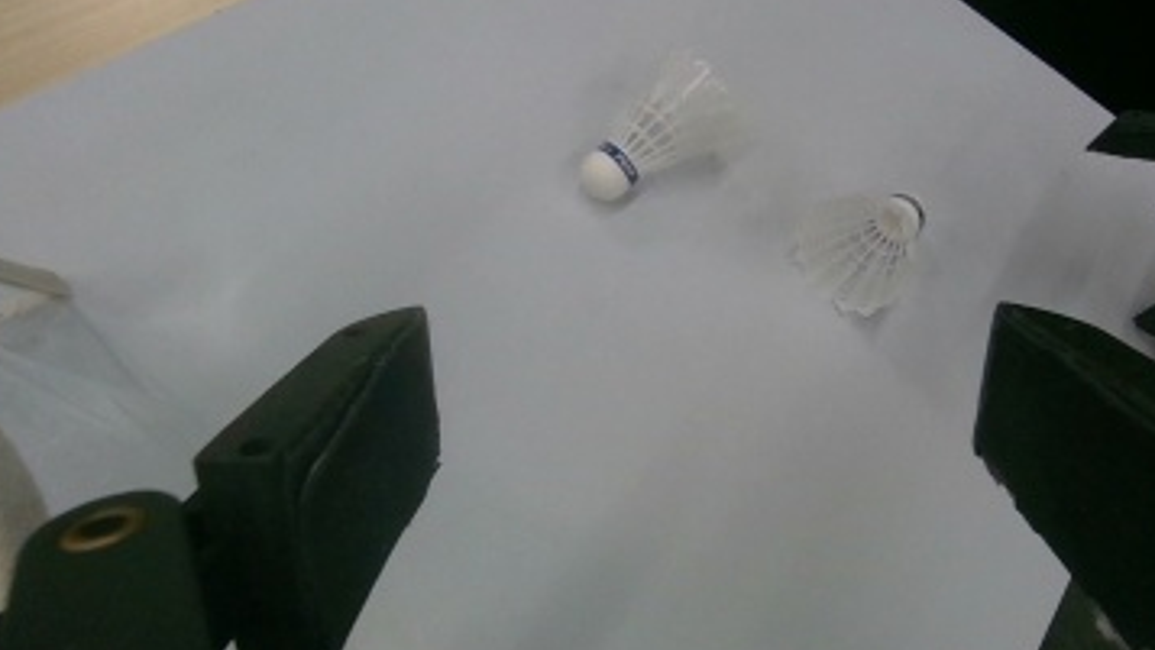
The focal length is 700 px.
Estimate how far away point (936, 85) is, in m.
0.457
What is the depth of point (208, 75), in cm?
33.4
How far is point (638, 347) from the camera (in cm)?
33.2
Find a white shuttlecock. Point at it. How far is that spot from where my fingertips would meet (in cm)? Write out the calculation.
Where the fingertips would meet: at (698, 347), depth: about 11.4 cm
White shuttlecock: at (677, 124), depth: about 34.3 cm
Forward = object depth - fingertip depth = 34.3 - 11.4 = 22.9 cm
Right of the fingertips: about 1.0 cm
Down from the fingertips: about -9.4 cm
Straight-line distance = sqrt(forward^2 + right^2 + down^2) = sqrt(22.9^2 + 1.0^2 + (-9.4)^2) = 24.8 cm
